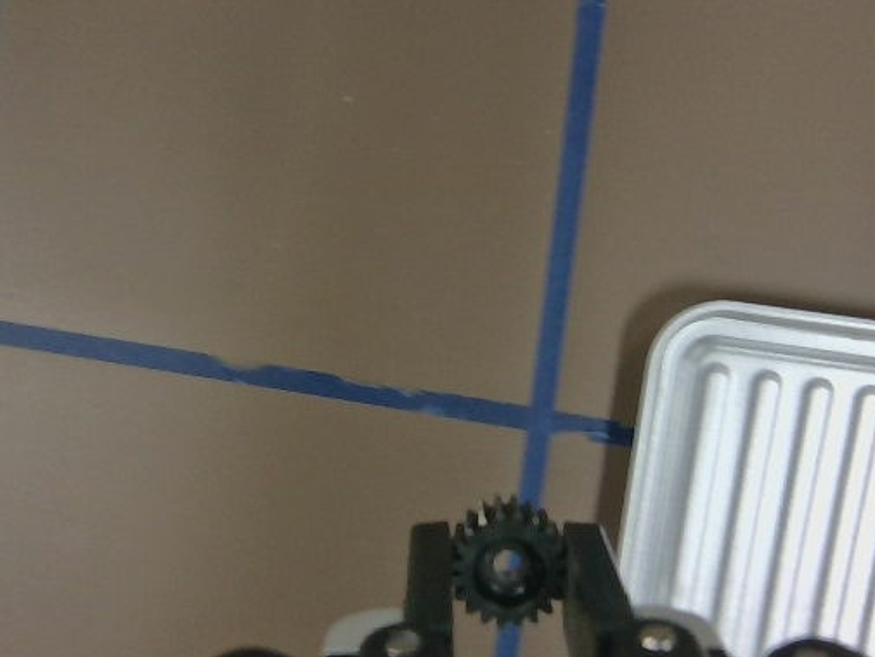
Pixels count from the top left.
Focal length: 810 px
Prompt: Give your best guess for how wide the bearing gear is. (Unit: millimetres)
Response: 20mm

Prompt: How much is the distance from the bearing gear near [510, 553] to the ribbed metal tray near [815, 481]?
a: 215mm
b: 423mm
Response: a

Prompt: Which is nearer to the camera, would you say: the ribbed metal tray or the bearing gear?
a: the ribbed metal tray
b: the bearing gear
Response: b

